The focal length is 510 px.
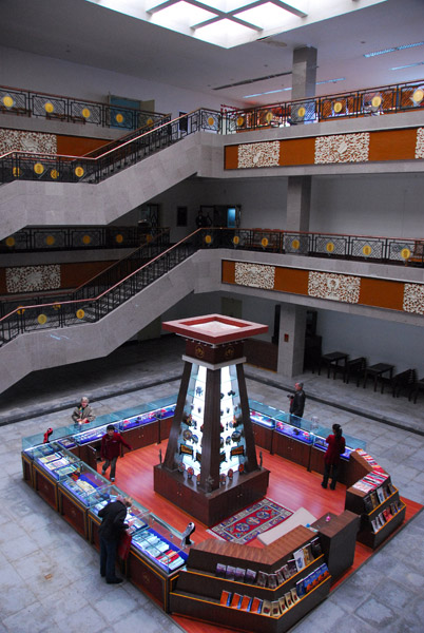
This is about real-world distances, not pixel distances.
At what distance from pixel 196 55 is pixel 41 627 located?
17439mm

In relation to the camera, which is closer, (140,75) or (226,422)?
(226,422)

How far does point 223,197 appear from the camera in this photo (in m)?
22.9

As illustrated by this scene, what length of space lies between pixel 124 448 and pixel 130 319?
5.07 metres

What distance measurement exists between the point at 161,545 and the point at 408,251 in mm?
9997

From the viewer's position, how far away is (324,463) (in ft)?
37.1

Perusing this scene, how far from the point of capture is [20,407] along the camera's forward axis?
14.6 metres

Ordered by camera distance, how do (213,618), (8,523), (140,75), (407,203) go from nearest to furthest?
(213,618) → (8,523) → (407,203) → (140,75)

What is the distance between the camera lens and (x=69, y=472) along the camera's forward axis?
9.91 metres

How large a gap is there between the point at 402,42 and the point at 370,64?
2.90 meters

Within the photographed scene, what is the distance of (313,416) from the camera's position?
1473 centimetres

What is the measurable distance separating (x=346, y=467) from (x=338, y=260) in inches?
261

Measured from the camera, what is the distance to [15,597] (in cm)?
757

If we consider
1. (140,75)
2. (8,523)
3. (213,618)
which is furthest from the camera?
(140,75)

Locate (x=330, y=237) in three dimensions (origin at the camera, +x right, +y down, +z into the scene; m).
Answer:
(3.91, -2.59, 16.80)

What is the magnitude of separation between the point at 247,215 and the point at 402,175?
7.32 metres

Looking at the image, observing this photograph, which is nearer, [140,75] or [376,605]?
[376,605]

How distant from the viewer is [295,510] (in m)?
10.2

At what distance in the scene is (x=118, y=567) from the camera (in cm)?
830

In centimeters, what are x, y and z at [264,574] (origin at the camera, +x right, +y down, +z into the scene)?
(74, 366, 724)

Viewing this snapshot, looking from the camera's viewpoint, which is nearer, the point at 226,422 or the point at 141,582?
the point at 141,582

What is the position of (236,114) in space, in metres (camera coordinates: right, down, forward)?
(0.86, -7.05, 17.80)

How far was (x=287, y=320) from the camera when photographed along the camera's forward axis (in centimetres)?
1798
